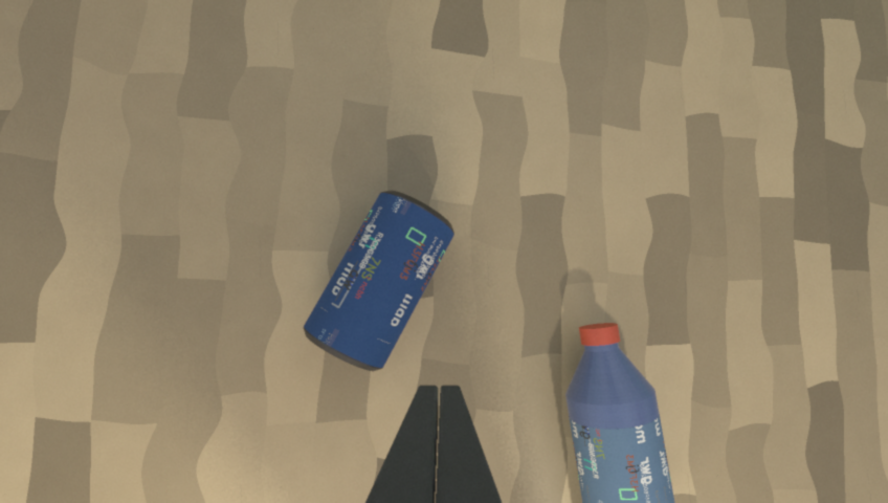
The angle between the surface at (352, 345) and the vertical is 81°.
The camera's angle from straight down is 10°.
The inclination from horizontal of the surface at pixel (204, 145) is 0°.
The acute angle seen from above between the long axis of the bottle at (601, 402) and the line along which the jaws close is 82°.
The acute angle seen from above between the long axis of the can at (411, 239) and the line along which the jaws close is 62°.
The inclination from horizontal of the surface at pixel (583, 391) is 70°.
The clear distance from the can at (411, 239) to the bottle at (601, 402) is 12.6 cm.
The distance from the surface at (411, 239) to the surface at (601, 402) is 18.3 cm.
